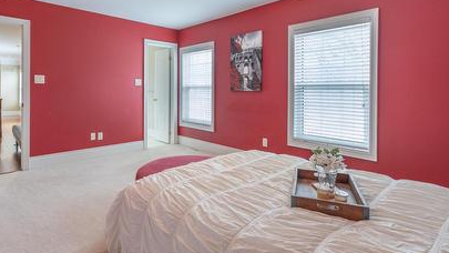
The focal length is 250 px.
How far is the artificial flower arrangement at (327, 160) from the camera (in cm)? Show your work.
Edges: (309, 158), (344, 158)
Real size: about 19.9 cm
Size in the image = 344 - 309 = 35 px
Distance = focal length * real size / size in the image = 250 * 19.9 / 35 = 142.1 cm
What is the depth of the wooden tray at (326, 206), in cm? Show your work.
Edges: (290, 196), (370, 212)
Real size: about 39.8 cm
Size in the image = sqrt((370 - 290)^2 + (212 - 196)^2) = 82 px
Distance = focal length * real size / size in the image = 250 * 39.8 / 82 = 121.3 cm
